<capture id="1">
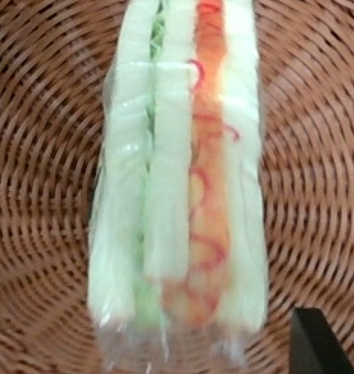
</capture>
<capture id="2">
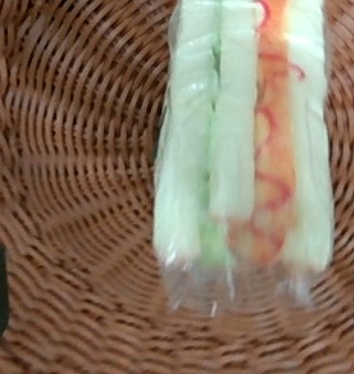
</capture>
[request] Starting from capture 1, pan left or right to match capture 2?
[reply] Left.
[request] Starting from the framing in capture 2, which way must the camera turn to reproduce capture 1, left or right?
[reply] Right.
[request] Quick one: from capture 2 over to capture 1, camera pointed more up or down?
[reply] Up.
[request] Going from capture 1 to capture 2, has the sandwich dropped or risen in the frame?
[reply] Risen.
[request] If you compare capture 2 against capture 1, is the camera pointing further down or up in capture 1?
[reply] Up.
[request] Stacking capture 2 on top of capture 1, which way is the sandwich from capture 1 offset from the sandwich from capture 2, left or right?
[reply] Left.
